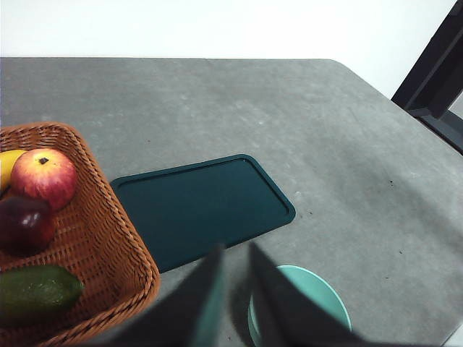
### Does the avocado come before or after the image centre in a left-to-right scan?
a) before
b) after
a)

### If the camera pans steadily, which direction, left or right, keeps the avocado in view the longest?
a) right
b) left
b)

### If you read the image row by row starting at the bottom edge, which of the maroon fruit near column 25, row 224 or the avocado comes up first?
a) the maroon fruit
b) the avocado
b)

### If a printer prints this photo starting from its top edge, which of the avocado or the maroon fruit near column 25, row 224 gets printed first?
a) the avocado
b) the maroon fruit
b)

### Pulling the maroon fruit near column 25, row 224 toward the side edge of the photo it's closest to: left or right?
a) left
b) right
a)

### If only the left half of the picture were blacked out, would the maroon fruit near column 25, row 224 be mostly blacked out too?
a) no
b) yes
b)

